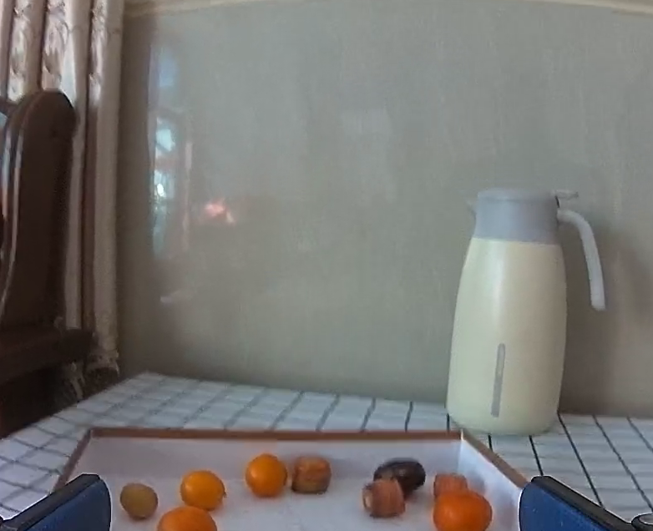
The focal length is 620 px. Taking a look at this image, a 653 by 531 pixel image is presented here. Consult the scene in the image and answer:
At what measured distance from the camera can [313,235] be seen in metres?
0.860

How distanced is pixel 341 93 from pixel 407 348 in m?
0.361

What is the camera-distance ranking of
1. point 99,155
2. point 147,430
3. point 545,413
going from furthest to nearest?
point 99,155 → point 545,413 → point 147,430

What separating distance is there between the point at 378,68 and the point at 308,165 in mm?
167

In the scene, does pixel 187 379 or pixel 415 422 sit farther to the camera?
pixel 187 379

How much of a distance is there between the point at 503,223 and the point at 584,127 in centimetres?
22.9

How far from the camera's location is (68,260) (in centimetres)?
86.6

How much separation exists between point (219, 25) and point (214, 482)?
2.223ft

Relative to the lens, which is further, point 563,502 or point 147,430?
point 147,430

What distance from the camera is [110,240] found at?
88.5 cm

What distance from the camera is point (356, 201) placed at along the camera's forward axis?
0.847m

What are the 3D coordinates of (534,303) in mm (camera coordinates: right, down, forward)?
(229, 39, 664)

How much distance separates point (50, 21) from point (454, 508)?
0.885 meters

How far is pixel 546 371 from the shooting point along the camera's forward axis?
0.669m

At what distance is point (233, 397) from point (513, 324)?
0.358 m

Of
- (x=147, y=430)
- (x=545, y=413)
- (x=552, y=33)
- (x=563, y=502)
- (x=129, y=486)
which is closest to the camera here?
(x=563, y=502)

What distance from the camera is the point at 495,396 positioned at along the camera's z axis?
2.183 ft

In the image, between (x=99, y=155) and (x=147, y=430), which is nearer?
(x=147, y=430)

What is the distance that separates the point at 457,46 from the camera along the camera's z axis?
31.84 inches

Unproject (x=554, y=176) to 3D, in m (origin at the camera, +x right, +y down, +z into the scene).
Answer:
(0.300, -0.122, 0.789)

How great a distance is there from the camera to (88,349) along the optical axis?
87.7 centimetres

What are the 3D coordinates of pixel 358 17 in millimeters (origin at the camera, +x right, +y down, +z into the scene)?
(45, -351, 835)

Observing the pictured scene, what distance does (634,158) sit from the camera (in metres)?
0.764
